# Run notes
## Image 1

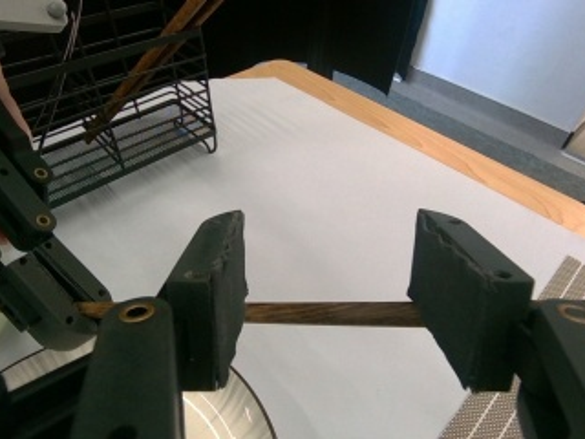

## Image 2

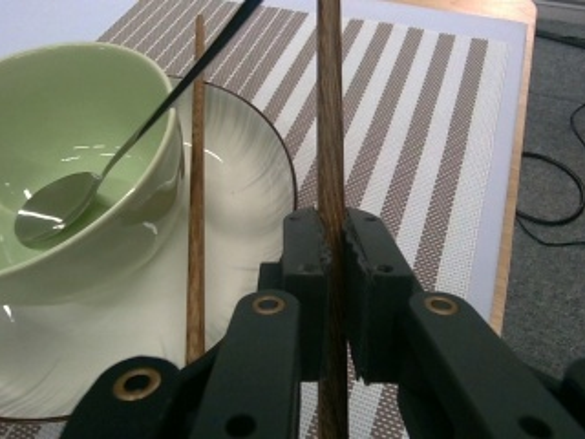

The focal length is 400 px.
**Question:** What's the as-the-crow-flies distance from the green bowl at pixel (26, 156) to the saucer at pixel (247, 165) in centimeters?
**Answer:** Roughly 11.1 cm.

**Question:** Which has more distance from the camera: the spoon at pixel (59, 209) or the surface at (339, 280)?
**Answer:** The spoon at pixel (59, 209).

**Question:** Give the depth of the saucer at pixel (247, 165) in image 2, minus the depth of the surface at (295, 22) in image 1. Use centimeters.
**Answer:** -121.0 cm.

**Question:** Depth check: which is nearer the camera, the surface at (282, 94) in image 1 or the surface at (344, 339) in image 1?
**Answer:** The surface at (344, 339) in image 1.

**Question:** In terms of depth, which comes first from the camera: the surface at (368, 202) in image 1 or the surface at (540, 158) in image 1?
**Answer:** The surface at (368, 202) in image 1.

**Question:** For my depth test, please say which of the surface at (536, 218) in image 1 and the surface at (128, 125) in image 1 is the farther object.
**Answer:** The surface at (128, 125) in image 1.

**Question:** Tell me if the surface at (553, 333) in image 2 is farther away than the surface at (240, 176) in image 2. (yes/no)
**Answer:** Yes.

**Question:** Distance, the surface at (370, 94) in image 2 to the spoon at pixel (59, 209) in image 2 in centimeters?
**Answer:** Roughly 19.1 cm.

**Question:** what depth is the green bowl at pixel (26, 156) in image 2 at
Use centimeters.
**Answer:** Roughly 19.9 cm.

